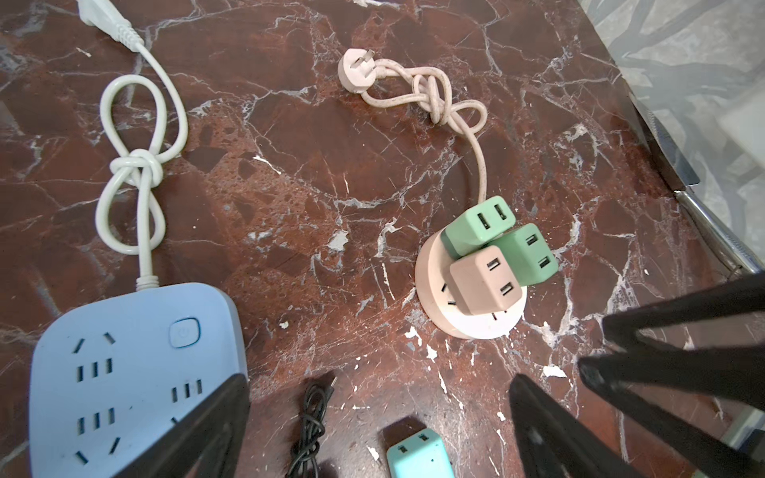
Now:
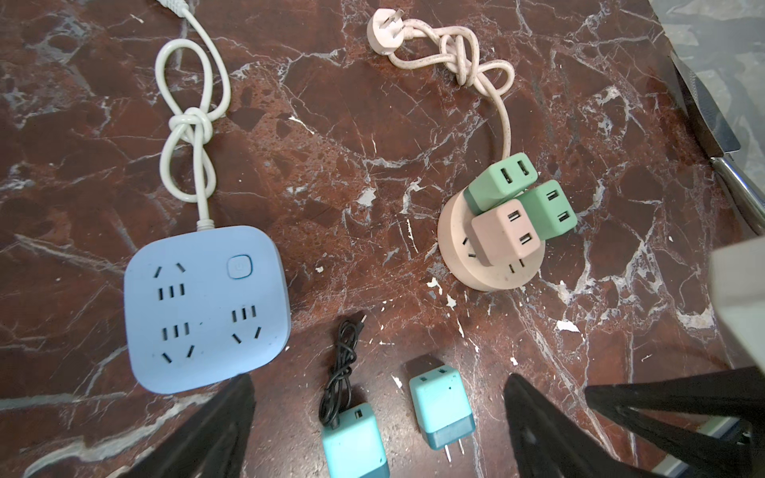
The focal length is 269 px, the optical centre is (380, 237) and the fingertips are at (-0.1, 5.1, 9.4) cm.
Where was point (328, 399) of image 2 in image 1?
out of view
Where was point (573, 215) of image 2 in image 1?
[553, 259]
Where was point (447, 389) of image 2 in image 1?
[429, 462]
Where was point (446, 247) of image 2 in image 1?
[424, 293]
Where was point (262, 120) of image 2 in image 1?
[223, 160]
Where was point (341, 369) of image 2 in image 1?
[306, 448]
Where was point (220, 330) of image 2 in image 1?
[155, 414]
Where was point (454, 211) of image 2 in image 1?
[432, 255]
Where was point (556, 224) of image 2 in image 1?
[537, 270]
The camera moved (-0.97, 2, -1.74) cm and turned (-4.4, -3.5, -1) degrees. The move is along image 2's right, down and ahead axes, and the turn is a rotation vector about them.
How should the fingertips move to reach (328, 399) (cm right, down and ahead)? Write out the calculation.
In image 1: out of view, so can't triangulate
Estimated depth ≈ 19.6 cm
Right of the camera ≈ -3.8 cm
Down from the camera ≈ 11.0 cm
From the fingertips = (right, down, depth) - fingertips = (-3.8, 11.0, 19.6) - (-0.1, 5.1, 9.4) = (-3.7, 5.9, 10.2) cm
Between the fingers? no
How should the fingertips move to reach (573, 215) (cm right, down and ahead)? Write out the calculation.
In image 1: (553, 259)
Lens distortion: small, but non-square pixels can throw off triangulation
Estimated depth ≈ 21.8 cm
Right of the camera = (x - centre x) × depth / focal length = (573 - 380) × 21.8 / 269 = 15.6 cm
Down from the camera = (y - centre y) × depth / focal length = (215 - 237) × 21.8 / 269 = -1.8 cm
From the fingertips = (right, down, depth) - fingertips = (15.6, -1.8, 21.8) - (-0.1, 5.1, 9.4) = (15.7, -6.9, 12.4) cm
Between the fingers? no
